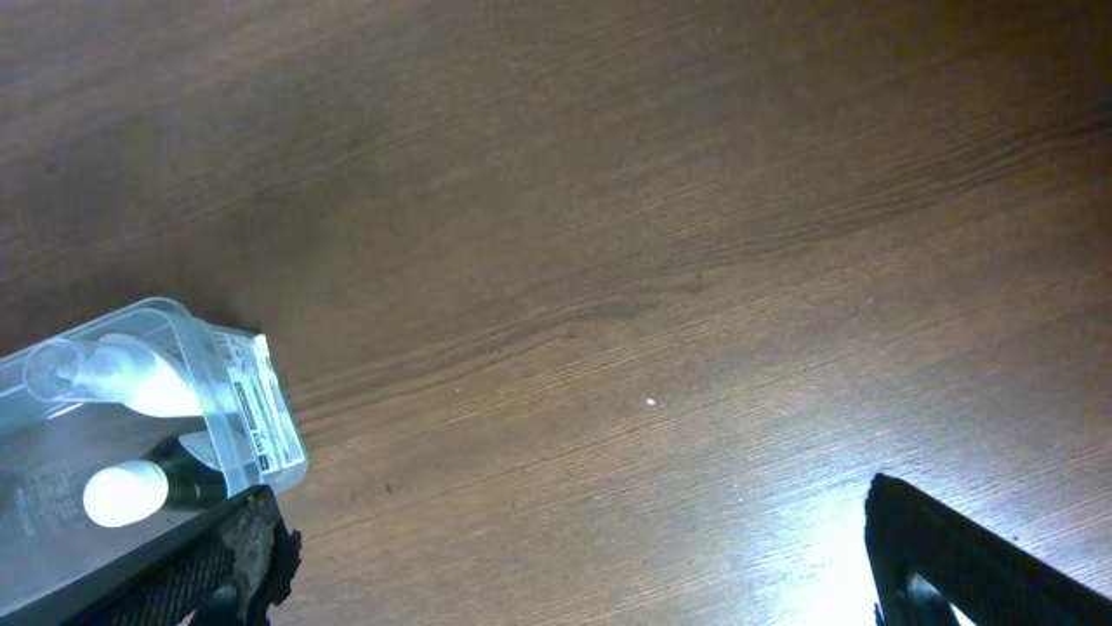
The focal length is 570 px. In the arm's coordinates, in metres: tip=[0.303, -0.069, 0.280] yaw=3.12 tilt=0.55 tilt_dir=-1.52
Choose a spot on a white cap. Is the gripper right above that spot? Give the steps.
White cap: pixel (129, 486)
Where the gripper would land: (572, 415)
Offset right in the image ≈ -0.223 m
Offset up in the image ≈ -0.033 m
Image right, in the arm's axes = (cos(yaw), sin(yaw)) = (cos(3.12), sin(3.12)) = (-1.000, 0.022)
Image up, in the arm's axes = (-sin(yaw), cos(yaw)) = (-0.022, -1.000)
Move = offset right · image right + offset up · image up = -0.223 · (-1.000, 0.022) + (-0.033) · (-0.022, -1.000) = (0.224, 0.028) m
New position = tip + move = (0.303, -0.069) + (0.224, 0.028) = (0.527, -0.041) m
Distance to move = √(0.224² + 0.028²) = 0.226 m
Lined up (within 0.02 m)? 0.226 ≥ 0.02, so no
